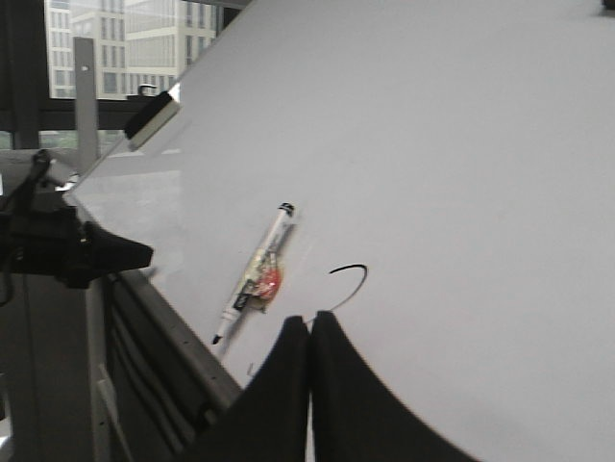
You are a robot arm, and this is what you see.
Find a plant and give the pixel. No plant visible
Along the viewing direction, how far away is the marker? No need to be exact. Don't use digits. Forty centimetres
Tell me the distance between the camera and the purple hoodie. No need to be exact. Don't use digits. Not visible
